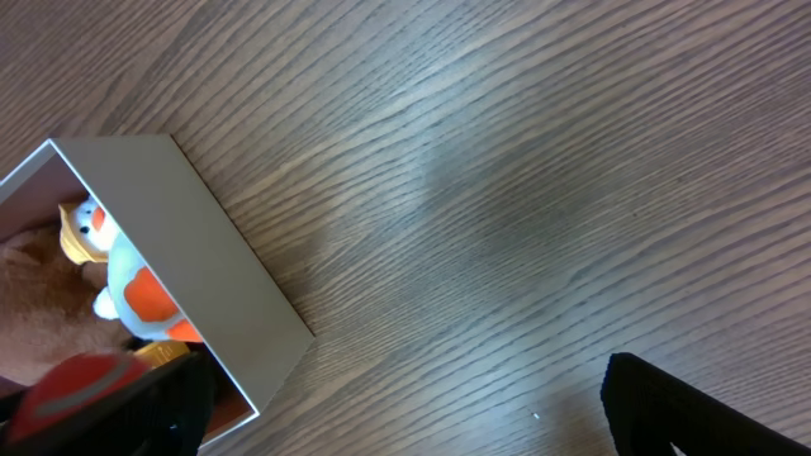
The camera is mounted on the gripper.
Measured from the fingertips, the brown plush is 305 mm away.
